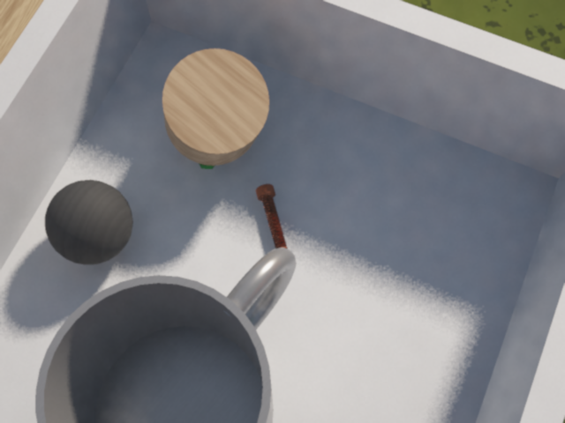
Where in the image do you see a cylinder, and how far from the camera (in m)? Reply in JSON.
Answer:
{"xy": [214, 106], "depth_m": 0.331}

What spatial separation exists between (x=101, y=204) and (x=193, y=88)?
6.6cm

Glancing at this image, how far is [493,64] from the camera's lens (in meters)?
0.315

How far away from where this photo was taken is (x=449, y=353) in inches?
13.43

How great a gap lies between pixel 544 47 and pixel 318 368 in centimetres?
21.7

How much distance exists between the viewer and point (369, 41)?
1.107 ft

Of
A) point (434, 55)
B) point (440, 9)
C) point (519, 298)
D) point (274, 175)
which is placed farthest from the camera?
point (440, 9)

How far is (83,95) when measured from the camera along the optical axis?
0.364 meters

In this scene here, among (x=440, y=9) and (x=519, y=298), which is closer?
(x=519, y=298)

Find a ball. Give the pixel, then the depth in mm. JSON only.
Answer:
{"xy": [88, 222], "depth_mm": 323}

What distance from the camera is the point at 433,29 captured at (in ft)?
1.048

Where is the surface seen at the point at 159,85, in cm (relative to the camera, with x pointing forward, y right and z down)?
(39.1, -6.6, -6.7)

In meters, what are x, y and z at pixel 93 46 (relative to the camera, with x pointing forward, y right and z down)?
(0.354, -0.091, -0.080)

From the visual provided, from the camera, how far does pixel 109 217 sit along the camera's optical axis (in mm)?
328

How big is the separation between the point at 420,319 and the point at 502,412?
0.067 meters

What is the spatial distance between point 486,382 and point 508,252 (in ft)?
0.212

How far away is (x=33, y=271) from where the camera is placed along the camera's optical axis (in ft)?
1.163

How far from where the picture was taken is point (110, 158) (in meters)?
0.376

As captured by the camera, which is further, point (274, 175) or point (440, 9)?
point (440, 9)
